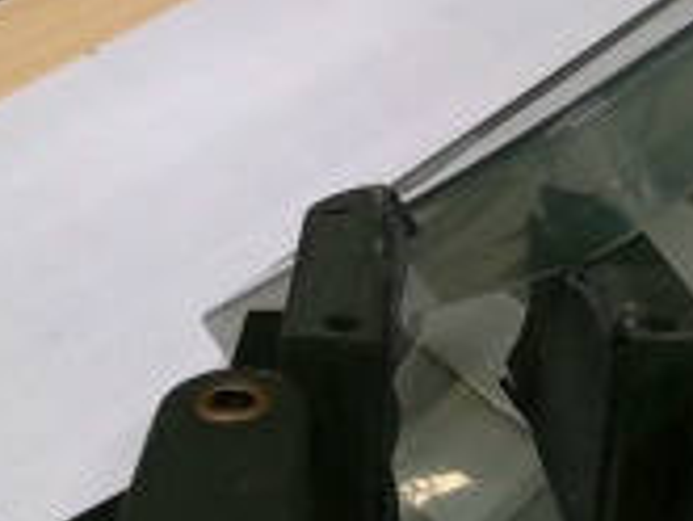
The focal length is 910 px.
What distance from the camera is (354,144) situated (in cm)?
29.8

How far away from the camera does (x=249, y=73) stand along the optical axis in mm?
327

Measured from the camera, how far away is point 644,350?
7.8 cm

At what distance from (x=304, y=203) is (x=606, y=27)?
0.14 m

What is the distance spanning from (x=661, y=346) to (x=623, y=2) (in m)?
0.29

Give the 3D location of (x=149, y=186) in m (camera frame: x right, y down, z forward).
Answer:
(-0.062, -0.023, 0.293)

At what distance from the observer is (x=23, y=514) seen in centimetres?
21.8

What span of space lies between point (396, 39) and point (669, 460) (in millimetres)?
274

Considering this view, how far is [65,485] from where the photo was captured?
0.730 ft

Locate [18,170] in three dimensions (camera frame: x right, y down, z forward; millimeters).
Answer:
(-106, -29, 303)

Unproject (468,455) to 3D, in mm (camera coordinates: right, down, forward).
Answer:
(29, 46, 215)

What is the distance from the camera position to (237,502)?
6.3cm

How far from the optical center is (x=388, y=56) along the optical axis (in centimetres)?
32.8

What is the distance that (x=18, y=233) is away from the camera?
28.3cm

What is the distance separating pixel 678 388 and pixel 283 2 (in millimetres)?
305

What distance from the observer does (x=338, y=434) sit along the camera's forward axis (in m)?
0.08
